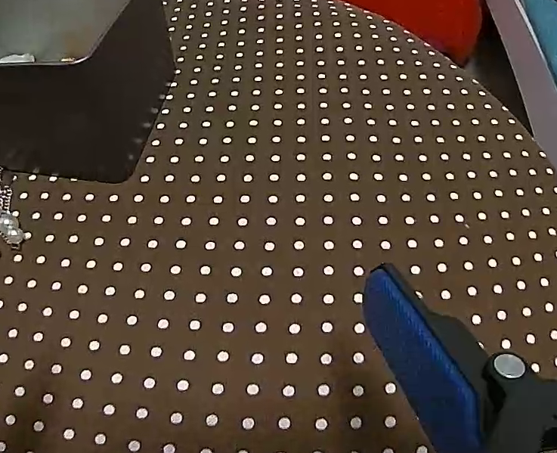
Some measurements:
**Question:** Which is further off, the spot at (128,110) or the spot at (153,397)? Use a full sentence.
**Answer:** Of the pair the spot at (128,110) and the spot at (153,397), the one farther out is the spot at (128,110).

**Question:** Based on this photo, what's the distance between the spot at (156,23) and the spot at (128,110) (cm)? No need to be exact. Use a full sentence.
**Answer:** From the spot at (156,23) to the spot at (128,110) it is 5 cm.

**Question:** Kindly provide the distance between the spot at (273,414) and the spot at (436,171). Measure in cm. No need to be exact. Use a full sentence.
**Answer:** The spot at (436,171) lies at a distance from the spot at (273,414) of about 13 cm.

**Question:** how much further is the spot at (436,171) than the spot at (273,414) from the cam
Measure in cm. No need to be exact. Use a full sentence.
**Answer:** The offset in depth of the spot at (436,171) relative to the spot at (273,414) is 6 cm.

